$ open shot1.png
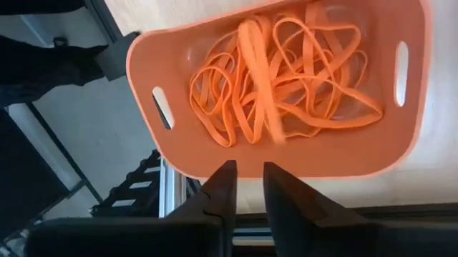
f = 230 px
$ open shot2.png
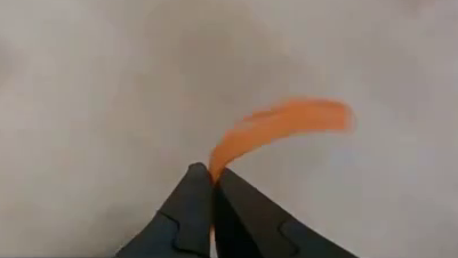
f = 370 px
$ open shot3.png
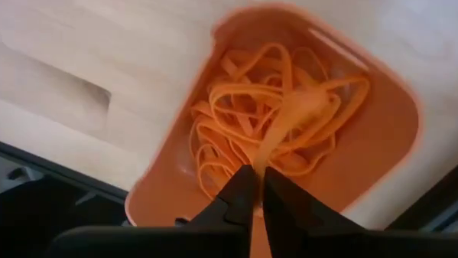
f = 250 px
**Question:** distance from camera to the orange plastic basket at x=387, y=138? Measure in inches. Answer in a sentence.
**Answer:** The depth is 4.7 in.

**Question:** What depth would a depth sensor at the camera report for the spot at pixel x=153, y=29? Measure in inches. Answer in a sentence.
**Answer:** That's 6.2 in.

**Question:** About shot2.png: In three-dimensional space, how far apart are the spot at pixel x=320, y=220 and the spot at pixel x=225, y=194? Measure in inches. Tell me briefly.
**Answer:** Around 5.5 in.

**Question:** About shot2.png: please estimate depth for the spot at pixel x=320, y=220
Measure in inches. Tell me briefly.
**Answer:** About 8.4 in.

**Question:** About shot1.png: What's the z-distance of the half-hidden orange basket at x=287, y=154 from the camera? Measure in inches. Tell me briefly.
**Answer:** Roughly 6.5 in.

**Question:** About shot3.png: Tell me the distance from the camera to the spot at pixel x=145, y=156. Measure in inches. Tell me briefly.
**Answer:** About 8.1 in from the camera.

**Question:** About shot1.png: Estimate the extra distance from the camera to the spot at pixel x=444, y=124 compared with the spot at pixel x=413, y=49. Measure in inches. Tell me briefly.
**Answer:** Approximately 2.3 in.

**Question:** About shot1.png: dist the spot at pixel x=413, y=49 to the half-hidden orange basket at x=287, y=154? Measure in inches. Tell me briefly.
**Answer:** Roughly 3.6 in.

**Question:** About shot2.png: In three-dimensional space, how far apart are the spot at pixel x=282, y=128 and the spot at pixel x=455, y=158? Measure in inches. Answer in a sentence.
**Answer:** It comes to 3.5 in.

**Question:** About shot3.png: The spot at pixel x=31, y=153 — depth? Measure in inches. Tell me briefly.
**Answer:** 8.7 in, roughly.

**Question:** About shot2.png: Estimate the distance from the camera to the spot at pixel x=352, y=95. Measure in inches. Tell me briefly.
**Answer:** Roughly 7.4 in.

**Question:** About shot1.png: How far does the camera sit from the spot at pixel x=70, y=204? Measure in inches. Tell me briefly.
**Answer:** Around 82.2 in.

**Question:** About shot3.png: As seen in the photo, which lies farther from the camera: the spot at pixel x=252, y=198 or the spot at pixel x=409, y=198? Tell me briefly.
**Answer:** Looks like the spot at pixel x=409, y=198.

